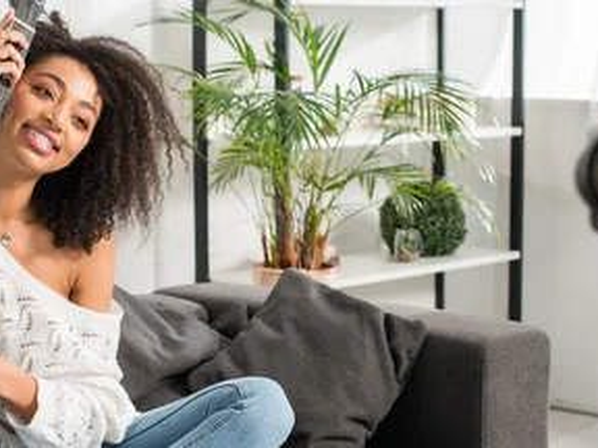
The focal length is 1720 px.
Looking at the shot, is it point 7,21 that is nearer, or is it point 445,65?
point 7,21

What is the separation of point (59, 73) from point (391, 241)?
1.86 metres

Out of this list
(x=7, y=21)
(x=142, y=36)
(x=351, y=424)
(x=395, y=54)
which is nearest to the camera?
(x=7, y=21)

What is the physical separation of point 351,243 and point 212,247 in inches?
22.2

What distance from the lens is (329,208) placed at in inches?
152

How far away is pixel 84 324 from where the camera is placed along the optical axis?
97.0 inches

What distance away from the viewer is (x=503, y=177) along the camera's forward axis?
4718 mm

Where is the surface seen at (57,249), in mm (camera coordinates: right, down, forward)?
(-355, 38, 2517)

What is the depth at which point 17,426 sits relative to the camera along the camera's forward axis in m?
2.29

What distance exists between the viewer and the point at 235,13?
394 centimetres

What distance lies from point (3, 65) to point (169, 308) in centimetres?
102

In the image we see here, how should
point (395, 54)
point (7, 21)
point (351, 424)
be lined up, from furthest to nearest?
point (395, 54) > point (351, 424) > point (7, 21)

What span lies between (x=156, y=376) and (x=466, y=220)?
1.81 metres

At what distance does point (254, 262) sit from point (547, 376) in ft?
3.63

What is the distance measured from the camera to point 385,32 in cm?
447

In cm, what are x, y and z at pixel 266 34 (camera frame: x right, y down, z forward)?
(-8, -46, 412)

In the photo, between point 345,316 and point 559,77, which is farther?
point 559,77

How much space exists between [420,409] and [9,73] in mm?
1118

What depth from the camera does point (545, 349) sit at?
3087 mm

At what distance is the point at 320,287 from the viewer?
10.5 ft

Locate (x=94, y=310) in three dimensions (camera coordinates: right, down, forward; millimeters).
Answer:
(-299, 126, 2510)

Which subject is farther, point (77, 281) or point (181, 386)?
point (181, 386)

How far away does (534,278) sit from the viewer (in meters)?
4.74
